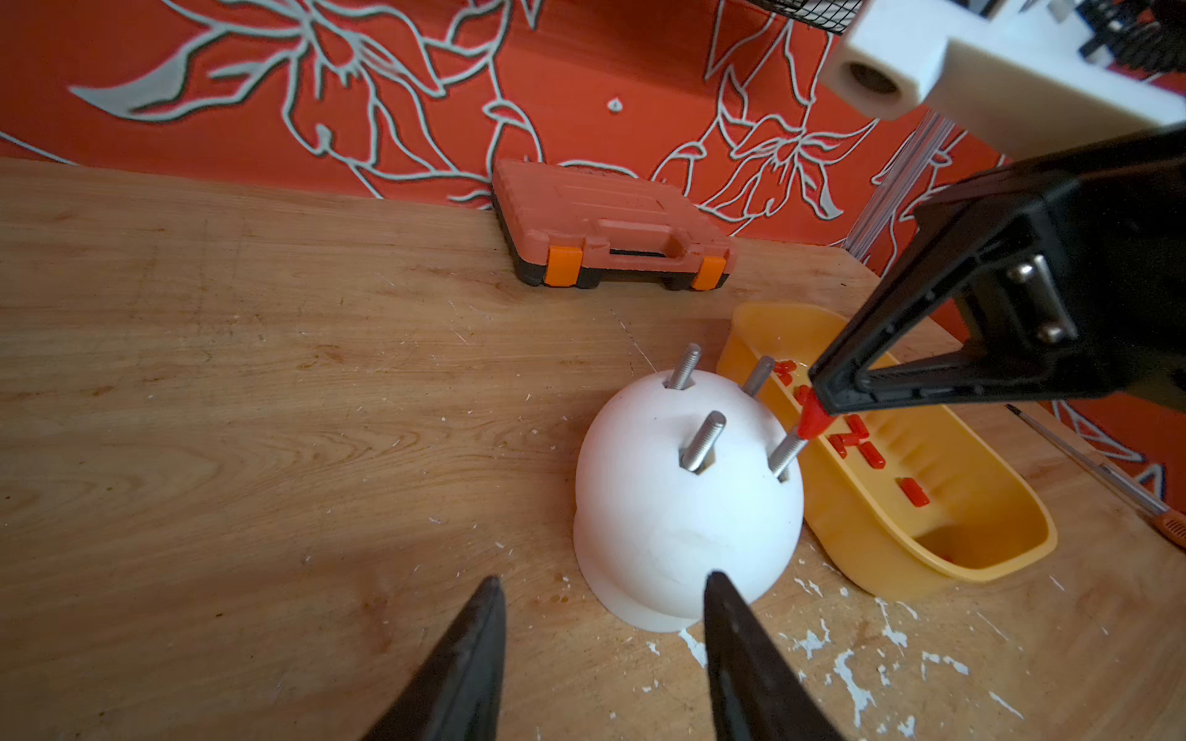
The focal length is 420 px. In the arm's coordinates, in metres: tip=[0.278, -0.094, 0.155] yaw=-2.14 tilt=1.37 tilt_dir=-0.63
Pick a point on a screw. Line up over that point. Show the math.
Screw: pixel (710, 430)
Where the gripper would land: below the image
Offset right in the image ≈ 0.046 m
Offset up in the image ≈ 0.067 m
Image right, in the arm's axes = (cos(yaw), sin(yaw)) = (cos(-2.14), sin(-2.14)) = (-0.539, -0.842)
Image up, in the arm's axes = (-sin(yaw), cos(yaw)) = (0.842, -0.539)
Move = offset right · image right + offset up · image up = 0.046 · (-0.539, -0.842) + 0.067 · (0.842, -0.539) = (0.032, -0.075) m
Target = tip + move = (0.278, -0.094) + (0.032, -0.075) = (0.310, -0.169) m
Length of the move = √(0.032² + (-0.075)²) = 0.082 m
Lined up before moving (within 0.02 m)? 0.082 ≥ 0.02, so no
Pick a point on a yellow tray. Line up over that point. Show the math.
Yellow tray: pixel (904, 549)
Where the gripper would land: below the image
Offset right in the image ≈ 0.203 m
Offset up in the image ≈ 0.079 m
Image right, in the arm's axes = (cos(yaw), sin(yaw)) = (cos(-2.14), sin(-2.14)) = (-0.539, -0.842)
Image up, in the arm's axes = (-sin(yaw), cos(yaw)) = (0.842, -0.539)
Move = offset right · image right + offset up · image up = 0.203 · (-0.539, -0.842) + 0.079 · (0.842, -0.539) = (-0.043, -0.214) m
Target = tip + move = (0.278, -0.094) + (-0.043, -0.214) = (0.235, -0.308) m
Length of the move = √((-0.043)² + (-0.214)²) = 0.218 m
Lined up before moving (within 0.02 m)? 0.218 ≥ 0.02, so no
